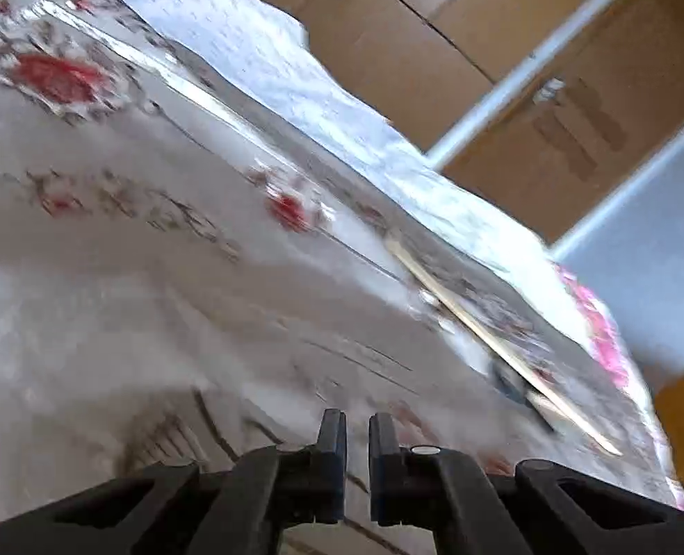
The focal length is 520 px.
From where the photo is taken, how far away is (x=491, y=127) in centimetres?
264.8

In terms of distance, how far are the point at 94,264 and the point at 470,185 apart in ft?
9.062

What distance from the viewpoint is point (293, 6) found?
184.3 cm

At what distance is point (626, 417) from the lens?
89.4cm

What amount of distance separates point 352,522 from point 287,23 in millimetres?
894

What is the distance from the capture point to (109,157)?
0.386 m

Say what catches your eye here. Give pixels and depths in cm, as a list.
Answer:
- flowered bed cover (42, 273): 24.3 cm
- striped knit (188, 433): 25.4 cm

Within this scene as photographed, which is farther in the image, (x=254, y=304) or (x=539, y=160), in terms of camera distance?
(x=539, y=160)

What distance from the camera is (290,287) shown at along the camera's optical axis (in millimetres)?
450

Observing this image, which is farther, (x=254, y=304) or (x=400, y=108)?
(x=400, y=108)

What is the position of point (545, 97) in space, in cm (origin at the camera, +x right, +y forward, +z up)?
(108.4, 253.1, 98.3)

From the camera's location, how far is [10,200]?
0.899ft

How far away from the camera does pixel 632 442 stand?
2.711 feet

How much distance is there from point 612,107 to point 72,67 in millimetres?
2855

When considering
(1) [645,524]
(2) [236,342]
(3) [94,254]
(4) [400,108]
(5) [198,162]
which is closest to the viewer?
(1) [645,524]

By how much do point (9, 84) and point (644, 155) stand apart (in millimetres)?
3184

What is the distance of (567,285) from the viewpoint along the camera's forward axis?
1.224 metres

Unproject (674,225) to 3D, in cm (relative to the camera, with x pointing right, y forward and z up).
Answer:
(180.0, 239.7, 30.8)
